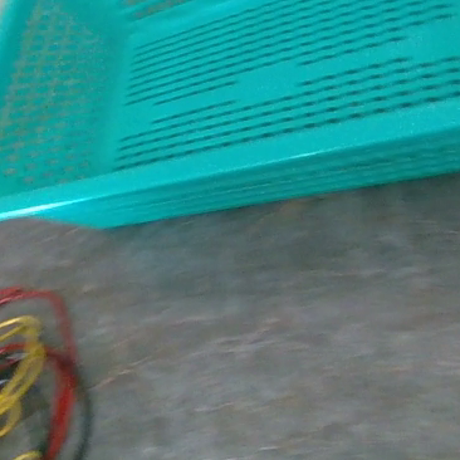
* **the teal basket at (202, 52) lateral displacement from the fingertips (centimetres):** left 1.8
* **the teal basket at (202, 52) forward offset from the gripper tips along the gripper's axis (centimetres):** 34.3
